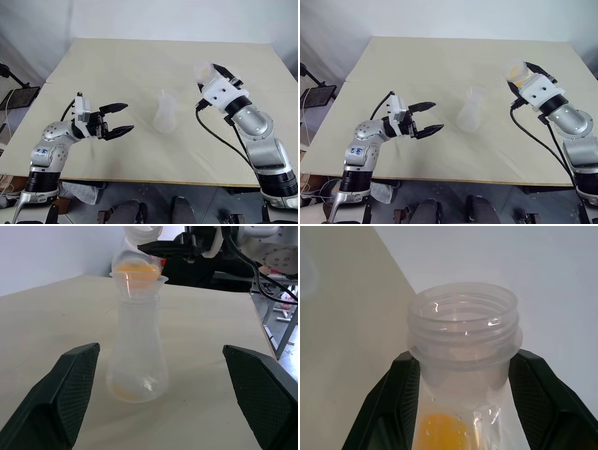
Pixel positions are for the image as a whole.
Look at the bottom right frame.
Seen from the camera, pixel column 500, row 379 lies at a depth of 8.8 centimeters.
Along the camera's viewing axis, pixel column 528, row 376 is 7.1 centimeters out.
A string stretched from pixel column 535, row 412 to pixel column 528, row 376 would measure 1.3 centimeters.
